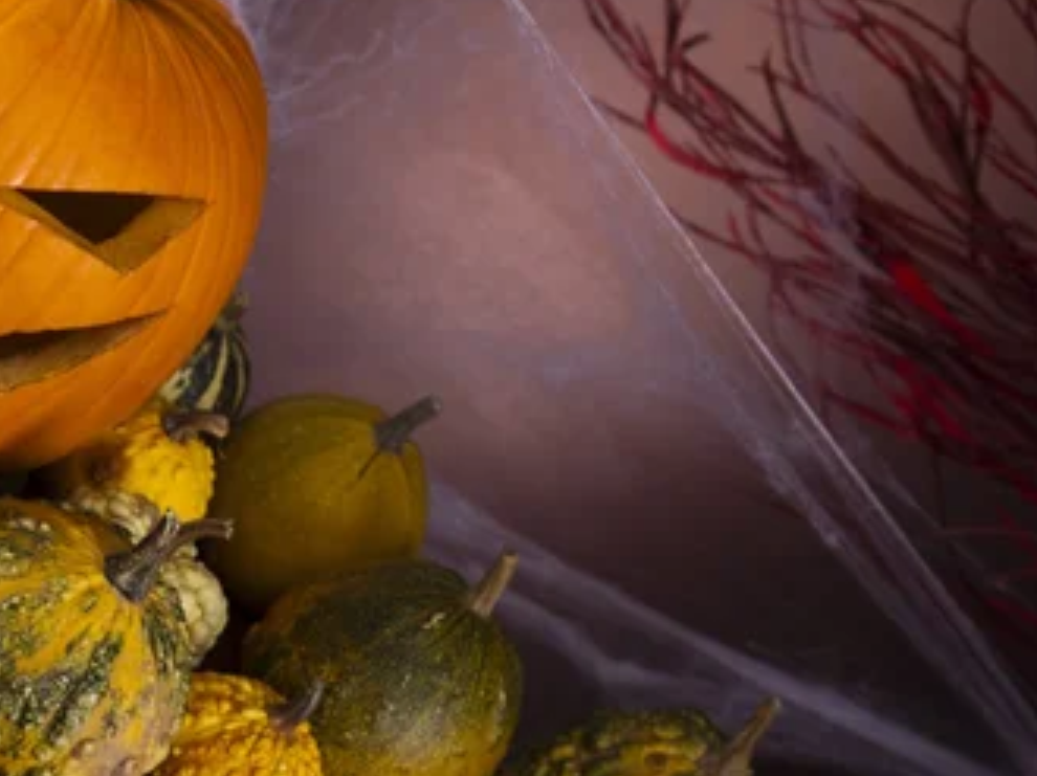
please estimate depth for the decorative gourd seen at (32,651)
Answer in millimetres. I'd say 1107 mm.
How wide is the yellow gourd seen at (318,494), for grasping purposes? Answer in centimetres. 7.7 cm, roughly.
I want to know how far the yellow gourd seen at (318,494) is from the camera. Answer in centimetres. 131.4 cm from the camera.
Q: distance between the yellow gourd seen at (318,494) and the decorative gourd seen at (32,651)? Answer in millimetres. My estimate is 233 mm.
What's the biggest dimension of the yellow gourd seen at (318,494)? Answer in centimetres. About 11.1 cm.
